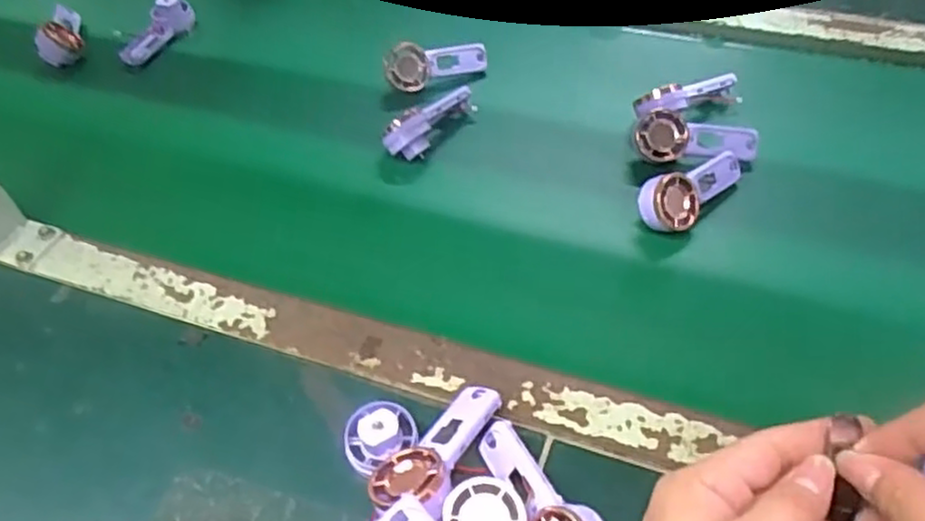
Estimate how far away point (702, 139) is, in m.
0.529
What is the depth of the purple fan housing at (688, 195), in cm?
51.7
